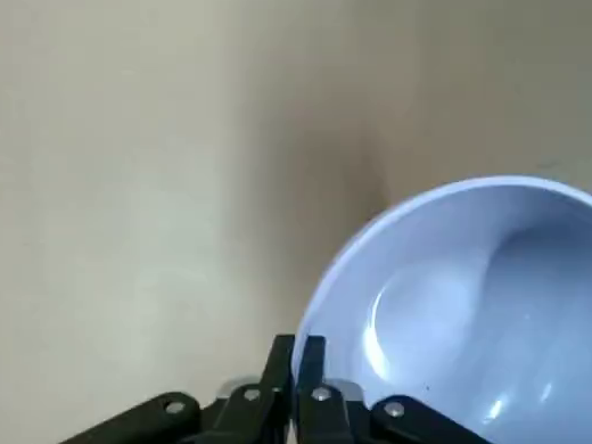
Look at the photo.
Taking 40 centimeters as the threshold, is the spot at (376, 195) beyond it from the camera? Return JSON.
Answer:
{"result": false}
